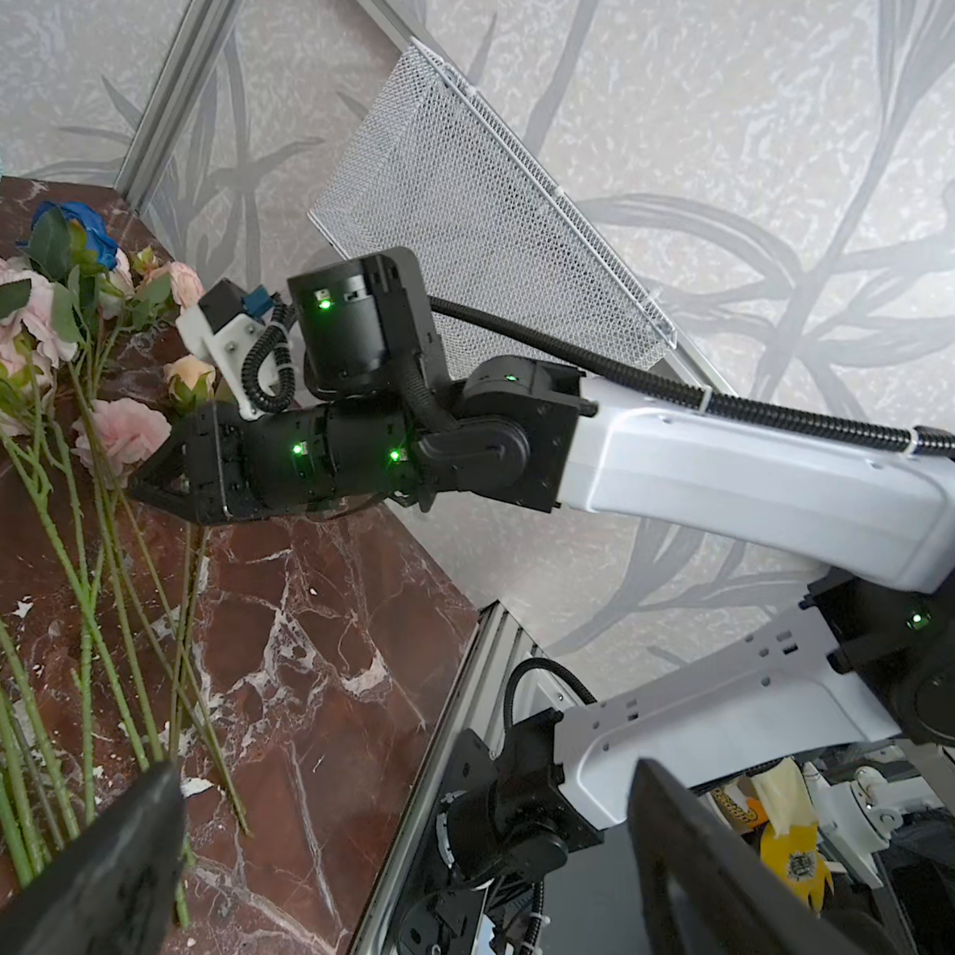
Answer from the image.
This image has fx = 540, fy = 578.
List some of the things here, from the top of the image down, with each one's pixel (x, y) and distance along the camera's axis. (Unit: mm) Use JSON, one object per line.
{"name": "white perforated metal panel", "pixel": [432, 170], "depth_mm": 590}
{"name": "blue artificial rose", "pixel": [105, 249], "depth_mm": 493}
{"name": "pink artificial flower", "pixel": [111, 299], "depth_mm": 533}

